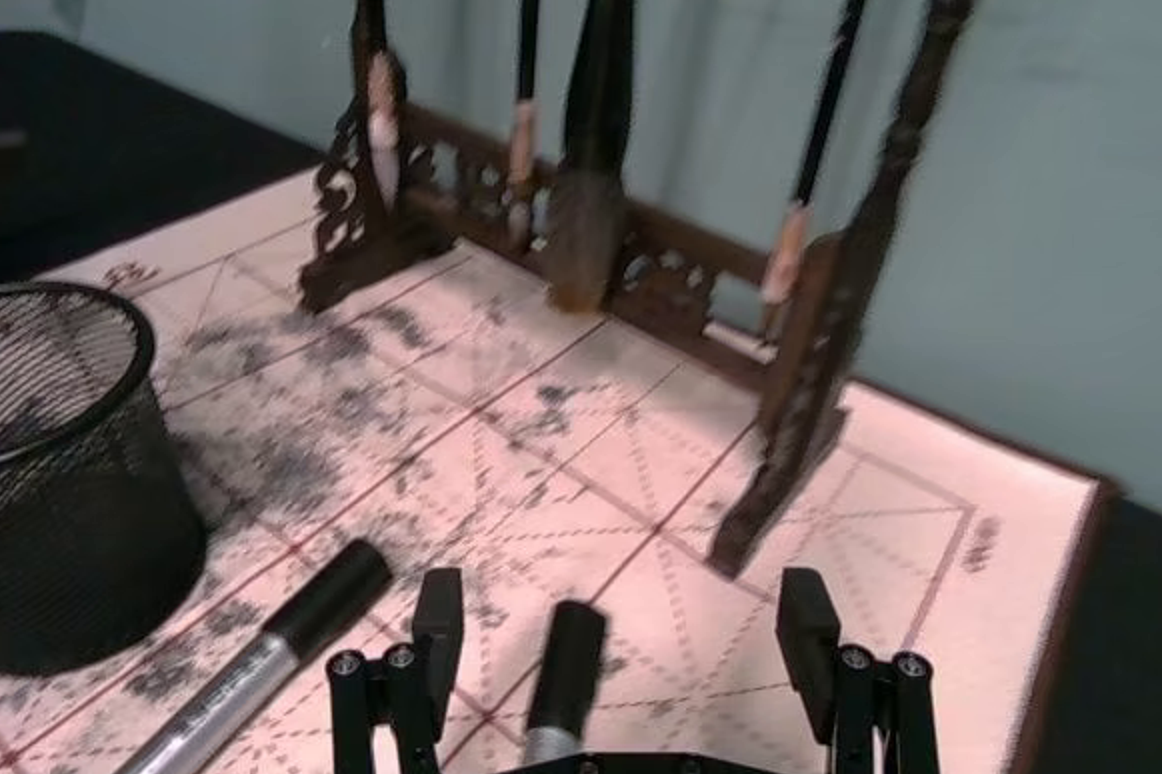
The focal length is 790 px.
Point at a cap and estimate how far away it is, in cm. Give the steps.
Location: (563, 653)
Opposite edges: (556, 726), (586, 604)
Size in pixels = √((586 − 556)² + (726 − 604)²) = 126 px
Actual size ≈ 4.3 cm
Distance from the camera = focal length × actual size / size in pixels = 790 × 4.3 / 126 = 27.0 cm
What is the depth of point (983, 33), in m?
0.322
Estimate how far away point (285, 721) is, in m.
0.251
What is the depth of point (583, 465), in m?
0.350
